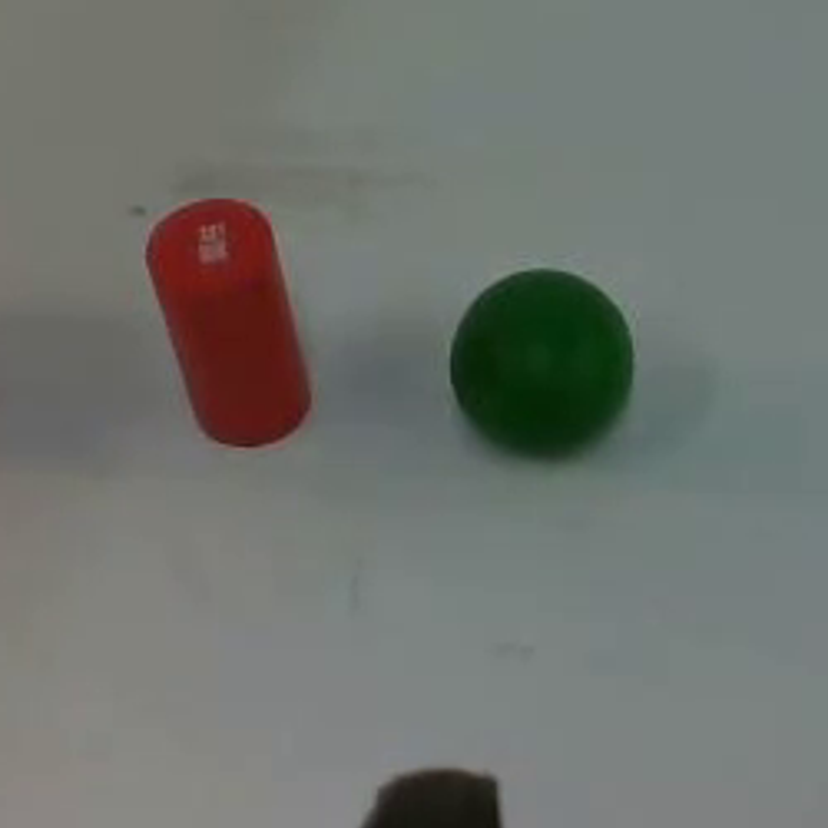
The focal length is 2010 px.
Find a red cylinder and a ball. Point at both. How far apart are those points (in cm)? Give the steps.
Red cylinder: pixel (210, 253), depth ≈ 44.8 cm
Ball: pixel (541, 352), depth ≈ 46.0 cm
Difference across the image ≈ 7.6 cm
Depth difference = 46.0 − 44.8 = 1.2 cm
Distance = √(difference across the image² + depth difference²) = √(7.6² + 1.2²) = 7.7 cm
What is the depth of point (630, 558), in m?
0.464
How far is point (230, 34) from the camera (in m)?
0.587
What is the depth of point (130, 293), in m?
0.521
